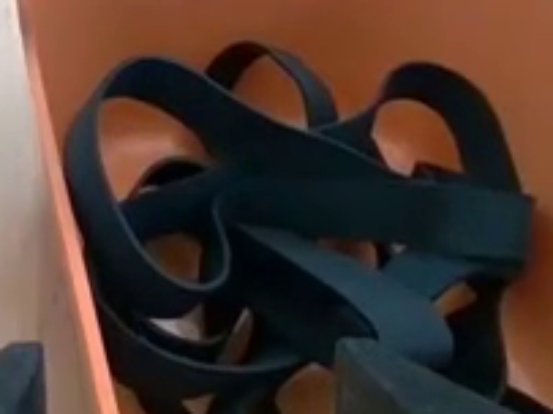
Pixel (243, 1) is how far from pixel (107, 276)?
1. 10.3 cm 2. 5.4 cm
1. 10.3 cm

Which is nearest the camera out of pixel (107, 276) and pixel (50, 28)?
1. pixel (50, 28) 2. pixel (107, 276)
2. pixel (107, 276)

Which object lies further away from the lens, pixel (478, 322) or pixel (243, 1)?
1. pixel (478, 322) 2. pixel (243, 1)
2. pixel (243, 1)

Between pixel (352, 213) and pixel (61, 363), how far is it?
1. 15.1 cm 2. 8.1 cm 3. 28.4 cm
2. 8.1 cm

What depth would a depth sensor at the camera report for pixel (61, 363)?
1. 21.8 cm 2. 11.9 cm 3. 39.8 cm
1. 21.8 cm

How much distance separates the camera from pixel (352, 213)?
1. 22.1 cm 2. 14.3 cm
1. 22.1 cm

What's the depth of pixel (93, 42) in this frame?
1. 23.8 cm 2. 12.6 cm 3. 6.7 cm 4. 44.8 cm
1. 23.8 cm

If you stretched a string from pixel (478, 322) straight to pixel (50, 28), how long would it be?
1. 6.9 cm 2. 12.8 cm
2. 12.8 cm

